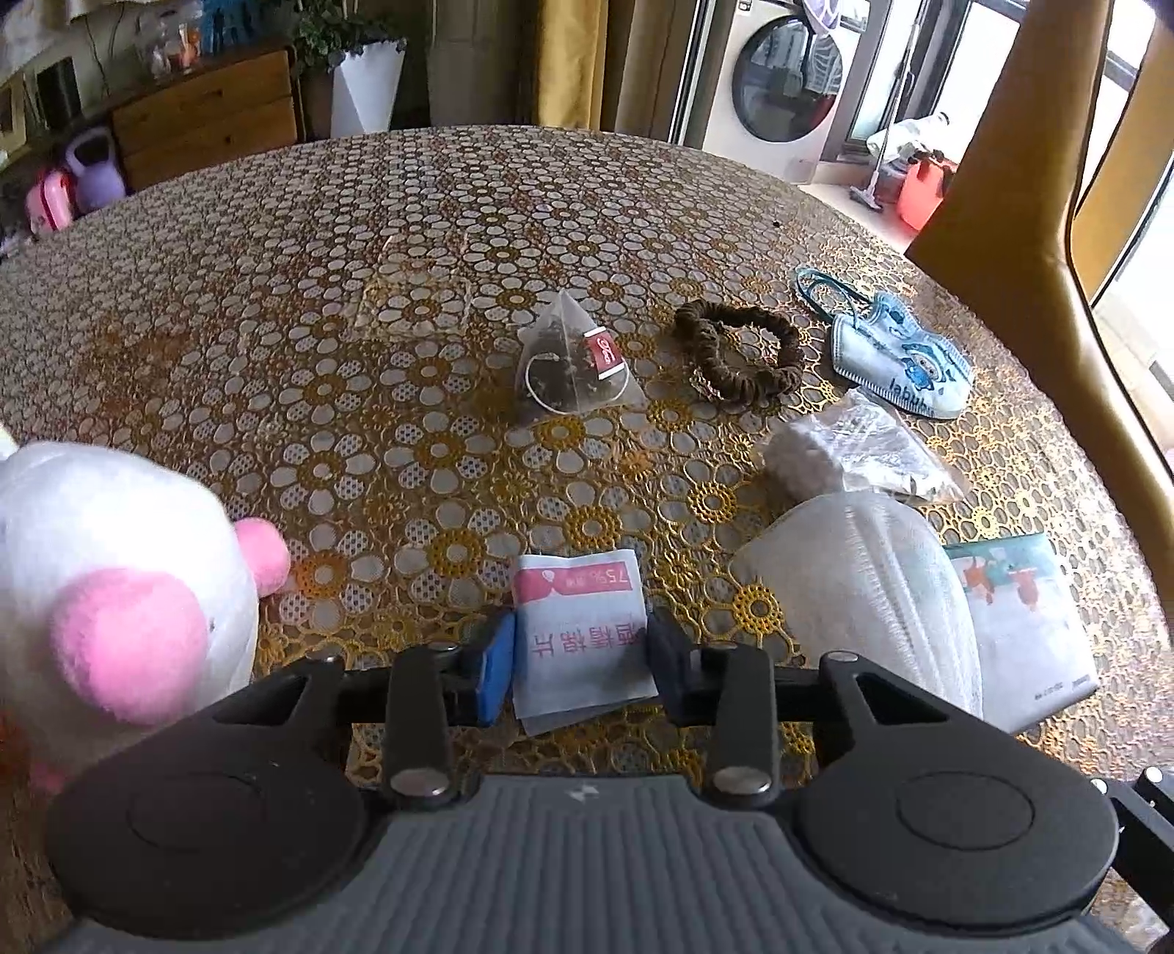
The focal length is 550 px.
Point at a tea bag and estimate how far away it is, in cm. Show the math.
Location: (572, 369)
Edge pixels: (562, 291), (582, 412)
Apparent size = √((582 − 562)² + (412 − 291)²) = 123 px
Actual size ≈ 5.1 cm
Distance = focal length × actual size / apparent size = 550 × 5.1 / 123 = 22.8 cm
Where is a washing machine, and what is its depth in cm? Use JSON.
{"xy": [780, 81], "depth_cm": 127.8}
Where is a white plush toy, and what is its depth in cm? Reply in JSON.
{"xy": [132, 588], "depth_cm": 7.4}
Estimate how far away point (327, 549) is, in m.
0.18
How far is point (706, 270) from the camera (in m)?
0.31
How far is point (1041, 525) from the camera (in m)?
0.23
